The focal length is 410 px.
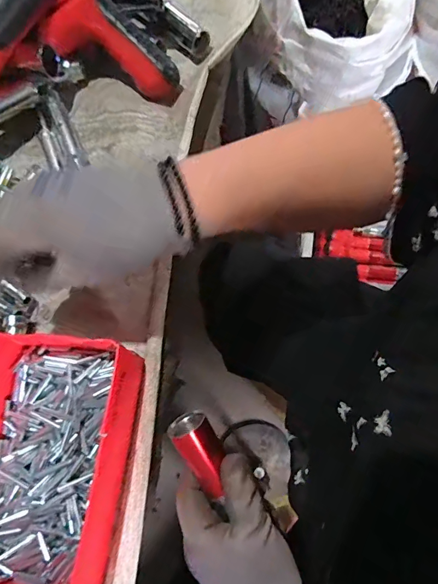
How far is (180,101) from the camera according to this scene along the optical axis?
0.451 metres

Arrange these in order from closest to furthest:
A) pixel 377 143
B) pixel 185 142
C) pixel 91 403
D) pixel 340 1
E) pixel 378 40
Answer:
pixel 377 143
pixel 91 403
pixel 185 142
pixel 378 40
pixel 340 1

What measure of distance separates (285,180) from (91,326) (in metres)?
0.224

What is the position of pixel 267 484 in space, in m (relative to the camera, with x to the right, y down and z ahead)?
(0.106, 0.415, 0.824)

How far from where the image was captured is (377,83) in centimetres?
66.3

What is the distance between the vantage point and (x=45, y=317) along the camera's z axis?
0.397 m

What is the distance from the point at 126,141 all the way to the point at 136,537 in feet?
1.196

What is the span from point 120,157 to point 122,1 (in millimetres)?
161

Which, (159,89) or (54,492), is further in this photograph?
(159,89)

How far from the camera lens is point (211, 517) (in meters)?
0.288

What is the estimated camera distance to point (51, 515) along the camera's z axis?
314 millimetres

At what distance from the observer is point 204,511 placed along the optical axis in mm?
289

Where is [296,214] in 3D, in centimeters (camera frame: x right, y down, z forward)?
(6.3, -5.9, 32.3)

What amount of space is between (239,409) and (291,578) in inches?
25.29

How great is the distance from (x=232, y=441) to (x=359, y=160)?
0.696 meters

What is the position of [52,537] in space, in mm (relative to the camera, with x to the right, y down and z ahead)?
(-125, 190, 307)

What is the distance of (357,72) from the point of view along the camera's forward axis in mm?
636

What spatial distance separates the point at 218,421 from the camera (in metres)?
0.872

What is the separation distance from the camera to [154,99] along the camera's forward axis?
44.8cm

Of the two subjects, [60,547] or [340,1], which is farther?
[340,1]

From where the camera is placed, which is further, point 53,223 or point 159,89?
point 159,89

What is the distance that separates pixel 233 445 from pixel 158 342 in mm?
572

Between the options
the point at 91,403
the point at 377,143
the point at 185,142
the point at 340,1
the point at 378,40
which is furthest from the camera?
the point at 340,1
